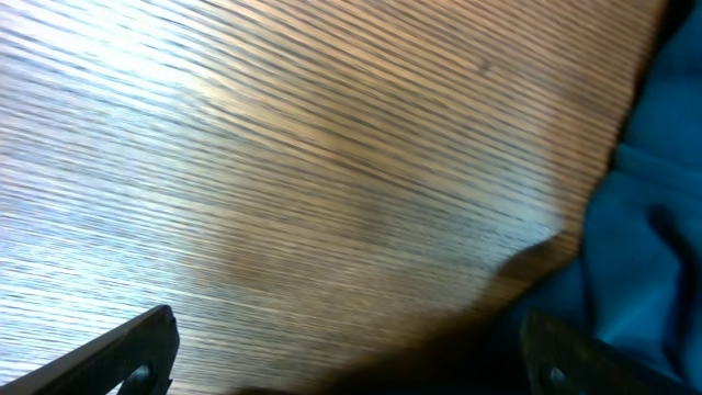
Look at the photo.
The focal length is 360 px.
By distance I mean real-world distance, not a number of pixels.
<question>Please give distance of point (341, 262) from point (405, 125).</question>
<answer>~5.2cm.</answer>
<question>Tell me the distance from the viewpoint to point (258, 131).</question>
<answer>~11.1cm.</answer>
<question>Work out how far point (527, 271) is from the camera's viewpoint.</question>
<answer>~13.9cm.</answer>
